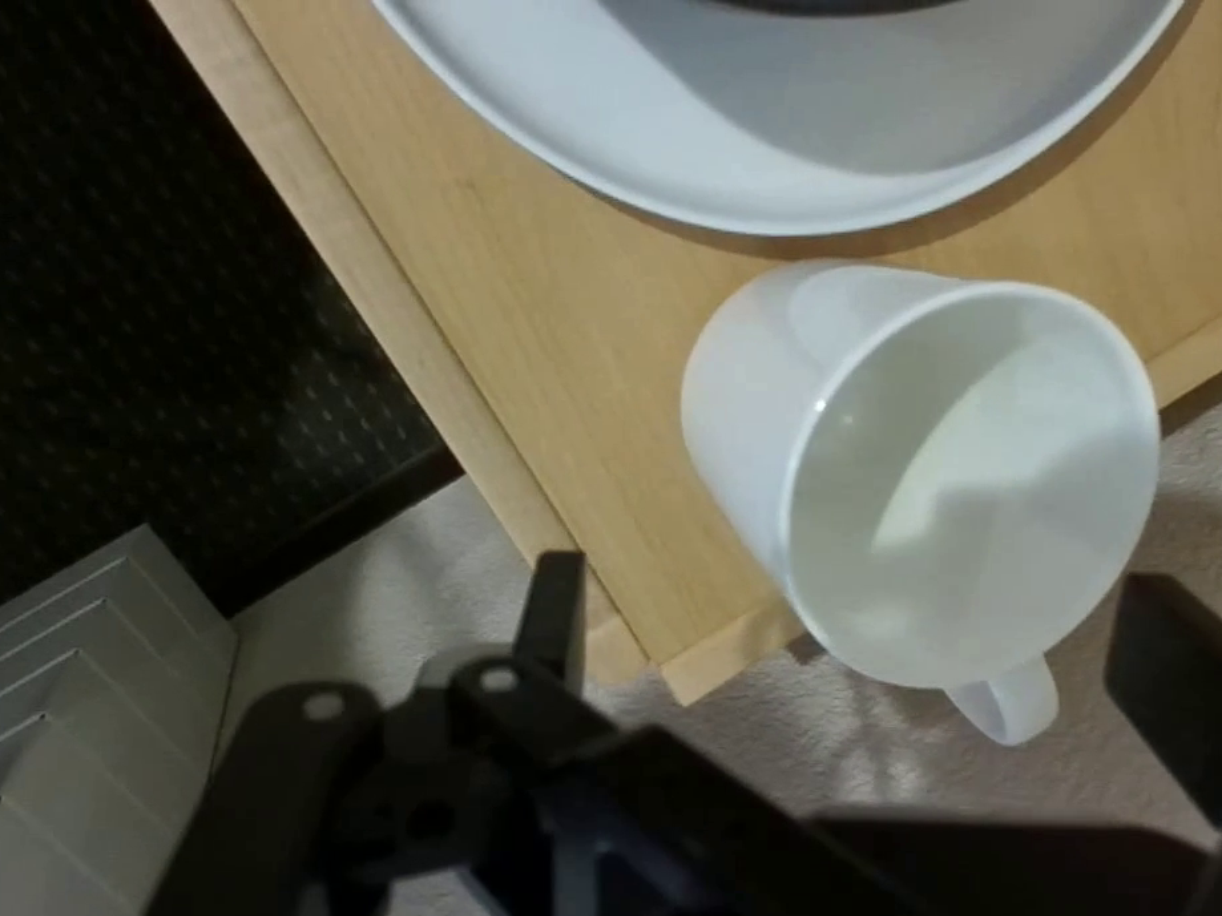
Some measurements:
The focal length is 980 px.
Can you tell whether the cup seen at [749, 387] is broader than 37 mm? Write 1 for yes and 0 for no. It may not be in the frame, in which case answer "unknown". -> 1
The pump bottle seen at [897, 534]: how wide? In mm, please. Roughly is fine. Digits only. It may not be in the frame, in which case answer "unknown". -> unknown
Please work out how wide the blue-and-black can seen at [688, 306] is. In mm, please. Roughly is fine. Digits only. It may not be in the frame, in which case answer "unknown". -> unknown
